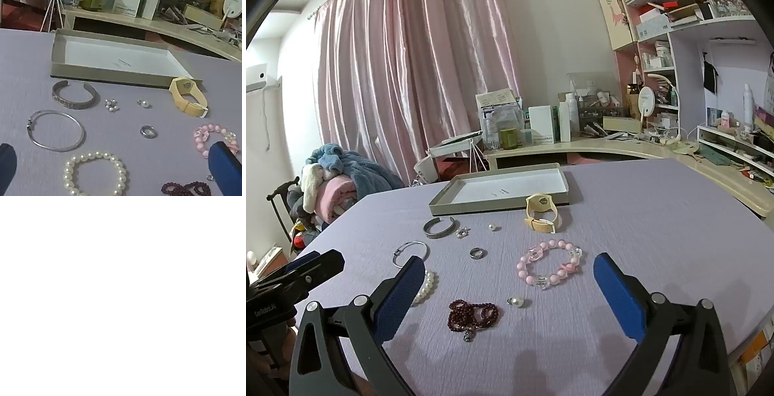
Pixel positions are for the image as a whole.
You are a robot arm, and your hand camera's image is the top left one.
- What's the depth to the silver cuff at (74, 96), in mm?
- 349 mm
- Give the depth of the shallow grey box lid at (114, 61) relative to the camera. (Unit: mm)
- 494 mm
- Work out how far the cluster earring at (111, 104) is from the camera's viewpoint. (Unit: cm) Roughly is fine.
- 35 cm
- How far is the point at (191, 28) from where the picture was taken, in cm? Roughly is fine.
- 108 cm
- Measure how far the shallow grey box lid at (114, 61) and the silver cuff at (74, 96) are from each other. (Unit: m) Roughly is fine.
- 0.17 m
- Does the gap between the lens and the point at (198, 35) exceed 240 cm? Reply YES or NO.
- NO
